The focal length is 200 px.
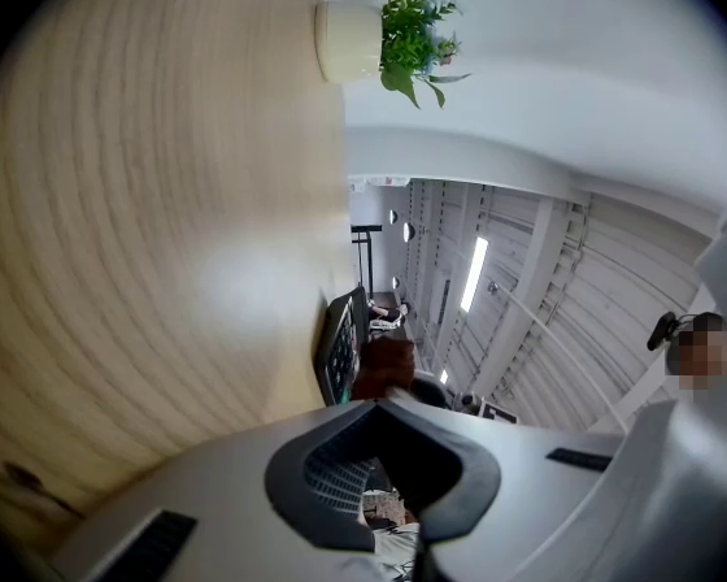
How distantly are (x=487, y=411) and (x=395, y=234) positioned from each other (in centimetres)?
507.2

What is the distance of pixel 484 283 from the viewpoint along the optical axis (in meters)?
3.085

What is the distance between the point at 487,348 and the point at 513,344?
77.9 centimetres

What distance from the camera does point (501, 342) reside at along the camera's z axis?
2335 mm

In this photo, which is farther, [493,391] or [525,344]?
[493,391]

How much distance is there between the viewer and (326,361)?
16.4cm

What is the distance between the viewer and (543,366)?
1.824 m

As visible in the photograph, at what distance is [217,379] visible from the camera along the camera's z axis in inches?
2.13

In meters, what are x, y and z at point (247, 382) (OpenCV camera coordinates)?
(-0.049, 0.038, 0.071)

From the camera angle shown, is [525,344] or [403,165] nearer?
[403,165]

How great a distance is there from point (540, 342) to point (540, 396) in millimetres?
743

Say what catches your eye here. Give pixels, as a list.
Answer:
- calculator (336, 347)

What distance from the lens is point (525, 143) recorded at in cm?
76.9

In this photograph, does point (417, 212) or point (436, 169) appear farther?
point (417, 212)

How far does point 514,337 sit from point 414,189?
4.043m

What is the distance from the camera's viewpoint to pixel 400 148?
3.326ft

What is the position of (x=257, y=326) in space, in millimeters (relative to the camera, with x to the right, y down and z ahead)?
(-50, 16, 85)

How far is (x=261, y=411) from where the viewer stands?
0.077 meters
